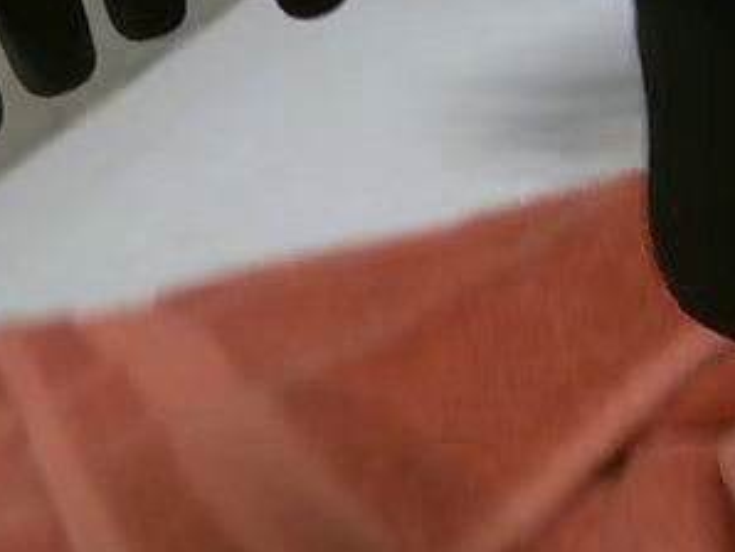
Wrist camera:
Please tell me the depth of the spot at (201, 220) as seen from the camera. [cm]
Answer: 50.0 centimetres
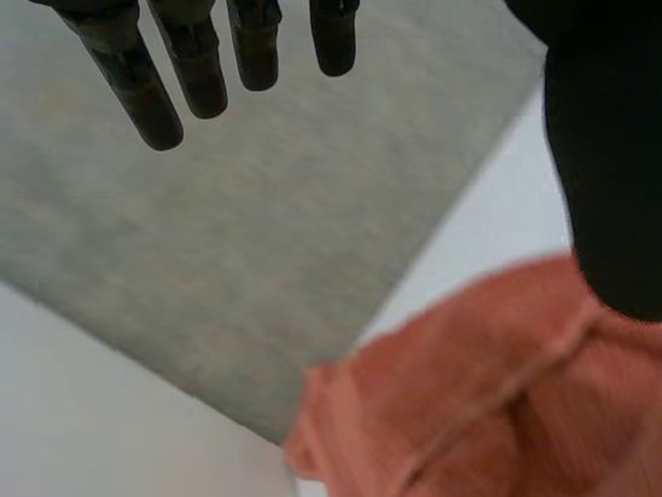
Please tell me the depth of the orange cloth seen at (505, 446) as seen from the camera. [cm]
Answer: 22.7 centimetres
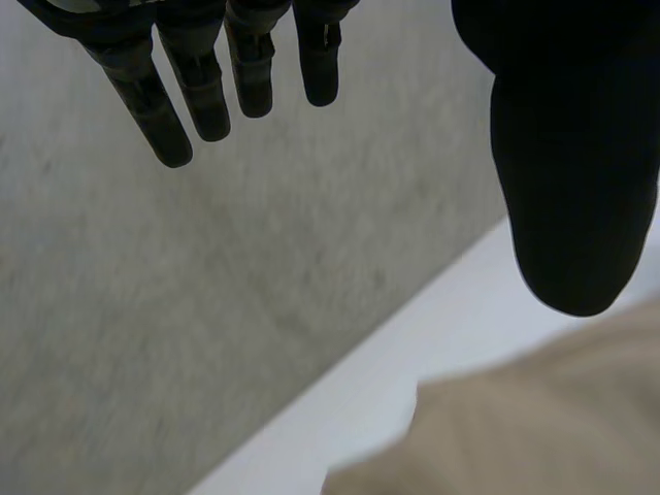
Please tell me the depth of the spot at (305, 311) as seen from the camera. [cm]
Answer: 67.5 centimetres
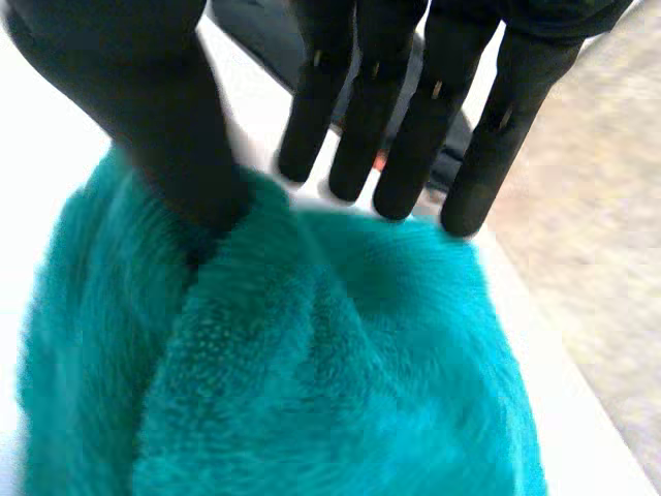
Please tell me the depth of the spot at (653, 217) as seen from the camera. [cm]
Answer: 60.8 centimetres
